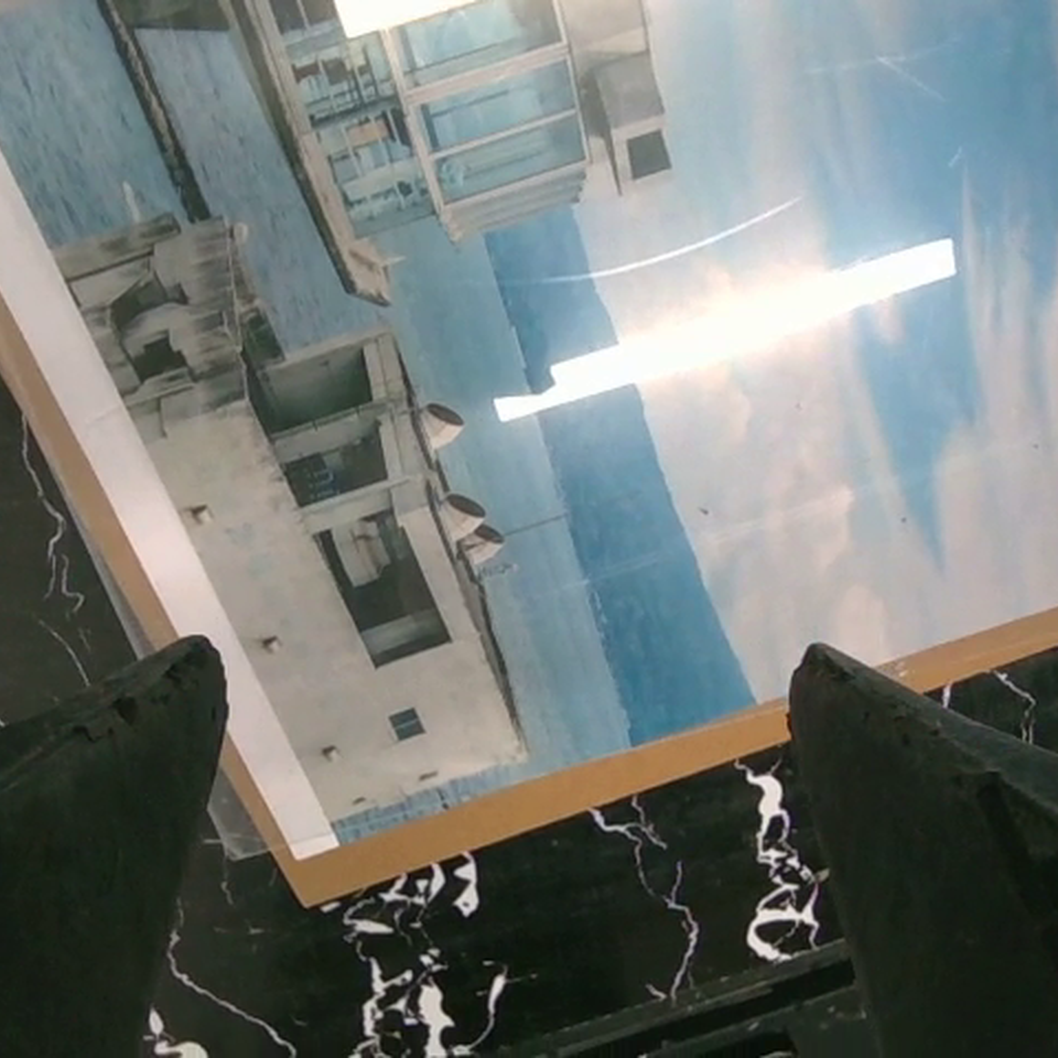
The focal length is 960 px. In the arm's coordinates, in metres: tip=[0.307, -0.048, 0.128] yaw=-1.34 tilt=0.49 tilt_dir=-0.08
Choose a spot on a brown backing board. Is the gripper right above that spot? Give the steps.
Brown backing board: at (505, 814)
Where the gripper would land: (443, 443)
Offset right in the picture ≈ 0.015 m
Offset up in the picture ≈ -0.123 m
Picture right, in the arm's axes = (cos(yaw), sin(yaw)) = (cos(-1.34), sin(-1.34)) = (0.229, -0.973)
Picture up, in the arm's axes = (-sin(yaw), cos(yaw)) = (0.973, 0.229)
Move = offset right × picture right + offset up × picture up = 0.015 × (0.229, -0.973) + (-0.123) × (0.973, 0.229) = (-0.116, -0.043) m
Target = tip + move = (0.307, -0.048) + (-0.116, -0.043) = (0.191, -0.091) m
Length of the move = √((-0.116)² + (-0.043)²) = 0.124 m
Lined up (within 0.02 m)? 0.124 ≥ 0.02, so no
